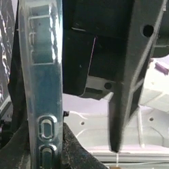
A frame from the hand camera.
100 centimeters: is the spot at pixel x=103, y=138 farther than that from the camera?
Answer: no
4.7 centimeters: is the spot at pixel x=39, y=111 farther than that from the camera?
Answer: yes
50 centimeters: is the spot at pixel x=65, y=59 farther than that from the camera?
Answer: no
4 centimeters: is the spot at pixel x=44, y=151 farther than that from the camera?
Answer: yes
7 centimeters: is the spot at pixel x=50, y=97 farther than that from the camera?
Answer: yes
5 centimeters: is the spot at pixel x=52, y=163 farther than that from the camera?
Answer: yes
